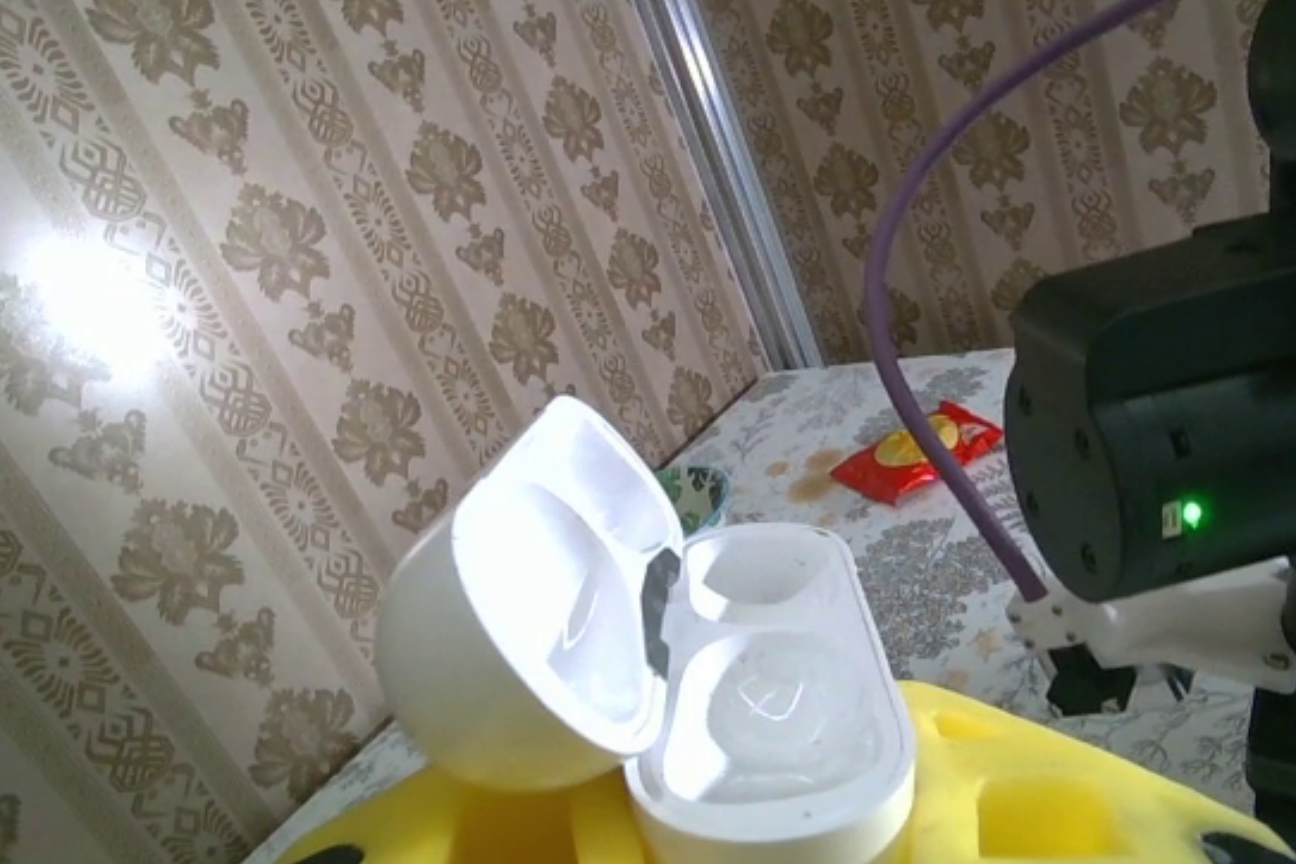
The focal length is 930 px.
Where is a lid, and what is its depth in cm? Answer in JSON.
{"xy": [531, 619], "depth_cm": 6.4}
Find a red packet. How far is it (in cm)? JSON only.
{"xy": [891, 466], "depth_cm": 63.6}
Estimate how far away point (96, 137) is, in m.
0.50
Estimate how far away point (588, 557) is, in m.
0.08
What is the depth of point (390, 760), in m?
0.55
